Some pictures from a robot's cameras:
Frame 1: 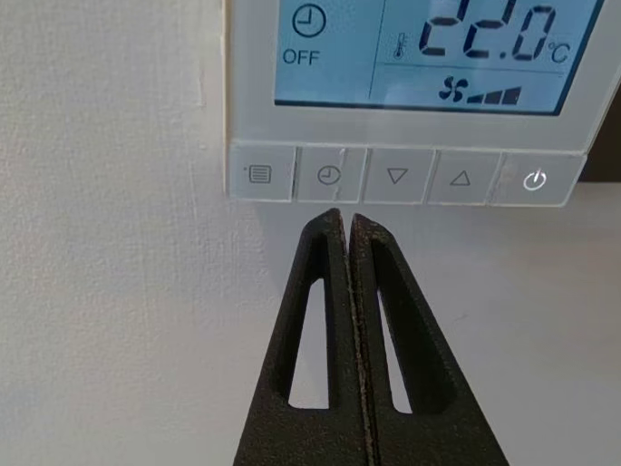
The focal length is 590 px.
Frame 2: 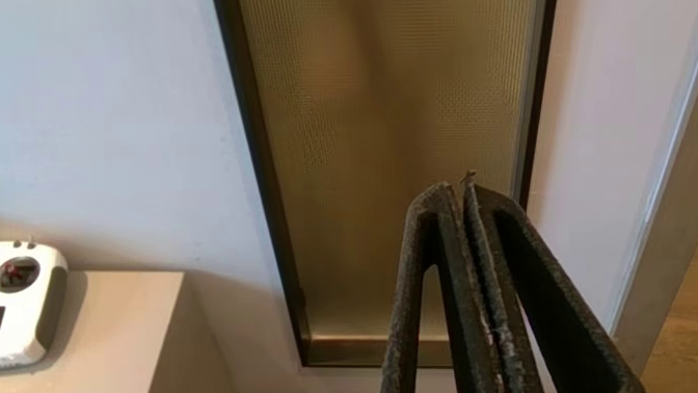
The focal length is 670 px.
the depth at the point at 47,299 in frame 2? roughly 30.4 inches
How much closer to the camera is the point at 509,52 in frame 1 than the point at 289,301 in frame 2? 29.3 inches
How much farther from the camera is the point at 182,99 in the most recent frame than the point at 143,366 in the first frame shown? 18.7 inches
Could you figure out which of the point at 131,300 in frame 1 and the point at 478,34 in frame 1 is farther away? the point at 131,300 in frame 1
